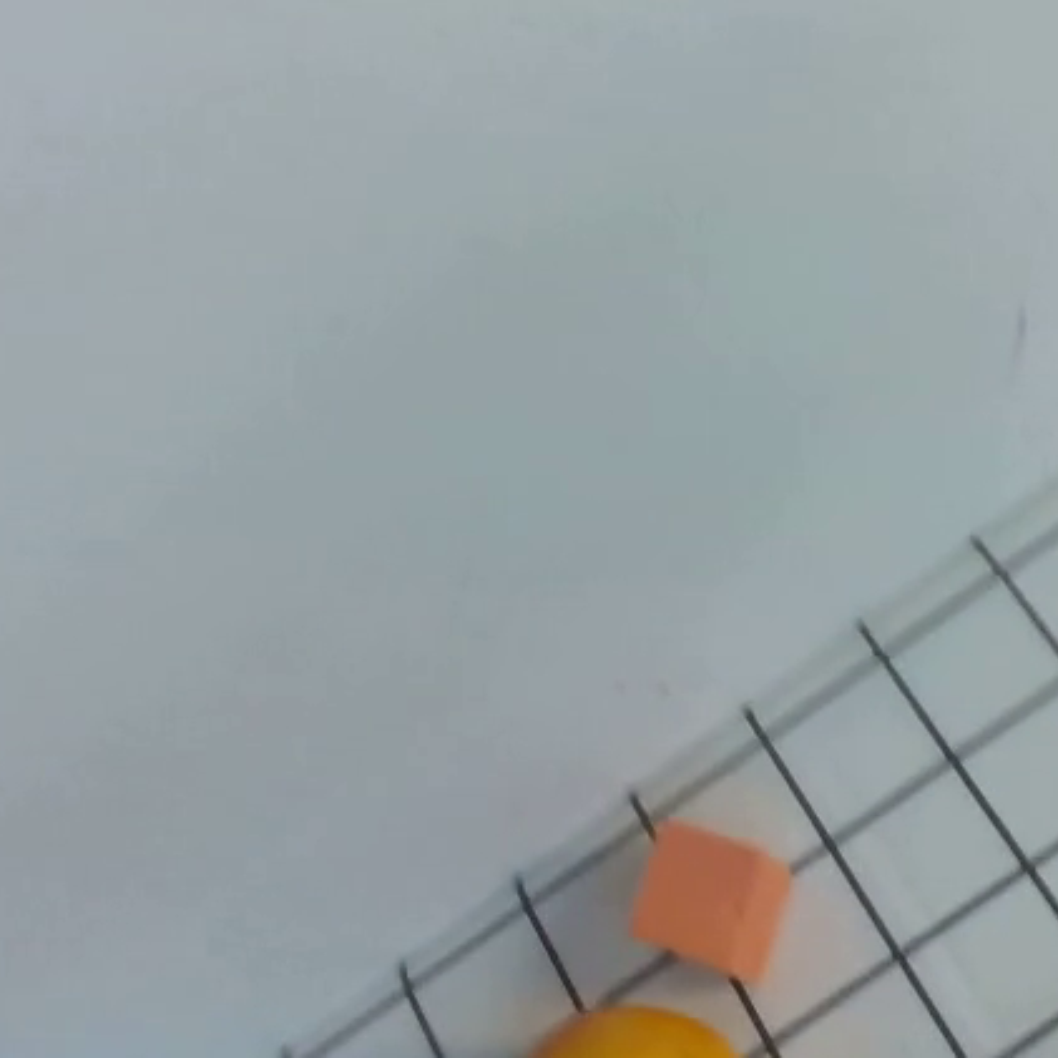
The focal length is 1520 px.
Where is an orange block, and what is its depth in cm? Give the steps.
Pixel: (714, 893)
Edges: (645, 878), (778, 923)
Size in the image = √((778 − 645)² + (923 − 878)²) = 140 px
Physical size ≈ 4.5 cm
Distance from the camera = focal length × physical size / size in the image = 1520 × 4.5 / 140 = 48.9 cm
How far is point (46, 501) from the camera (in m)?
0.298
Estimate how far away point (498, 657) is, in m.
0.429
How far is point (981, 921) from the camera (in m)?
0.492
